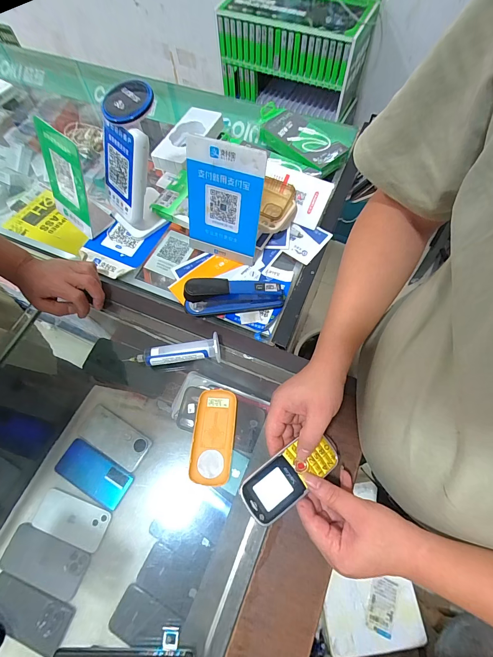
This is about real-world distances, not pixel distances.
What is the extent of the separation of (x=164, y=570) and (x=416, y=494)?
1.609 ft

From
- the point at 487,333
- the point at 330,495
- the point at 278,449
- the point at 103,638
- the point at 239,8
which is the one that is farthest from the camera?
the point at 239,8

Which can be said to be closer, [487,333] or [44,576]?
[487,333]

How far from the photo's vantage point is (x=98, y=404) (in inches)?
26.83

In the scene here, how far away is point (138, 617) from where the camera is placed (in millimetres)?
529

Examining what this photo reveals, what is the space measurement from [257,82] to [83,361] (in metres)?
1.040

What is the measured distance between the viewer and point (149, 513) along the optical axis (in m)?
0.598

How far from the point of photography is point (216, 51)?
41.35 inches

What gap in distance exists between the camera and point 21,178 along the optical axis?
96.4 centimetres

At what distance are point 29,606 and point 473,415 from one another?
2.526 feet

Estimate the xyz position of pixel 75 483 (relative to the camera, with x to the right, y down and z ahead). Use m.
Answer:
(-0.351, 0.318, 0.624)

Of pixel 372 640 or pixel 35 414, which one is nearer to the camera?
pixel 35 414

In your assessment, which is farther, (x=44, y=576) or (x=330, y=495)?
(x=44, y=576)

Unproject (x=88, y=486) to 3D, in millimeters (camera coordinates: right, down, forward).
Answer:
(-320, 322, 620)

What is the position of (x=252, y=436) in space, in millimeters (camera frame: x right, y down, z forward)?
(10, 185, 521)

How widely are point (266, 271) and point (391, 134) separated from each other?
26.0cm

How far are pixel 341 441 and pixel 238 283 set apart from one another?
25.9cm

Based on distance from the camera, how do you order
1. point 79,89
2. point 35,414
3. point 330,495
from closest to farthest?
point 330,495
point 35,414
point 79,89

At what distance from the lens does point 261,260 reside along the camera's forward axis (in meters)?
0.517

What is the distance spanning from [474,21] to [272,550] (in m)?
0.506

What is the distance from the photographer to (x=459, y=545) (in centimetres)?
28.5

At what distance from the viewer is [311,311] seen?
1.369 meters

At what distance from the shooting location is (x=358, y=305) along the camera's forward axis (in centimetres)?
37.3
